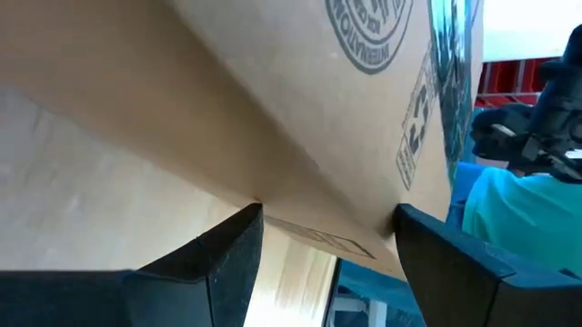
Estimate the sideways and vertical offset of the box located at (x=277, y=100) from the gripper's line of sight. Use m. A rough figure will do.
Just 0.01 m to the left and 0.05 m up.
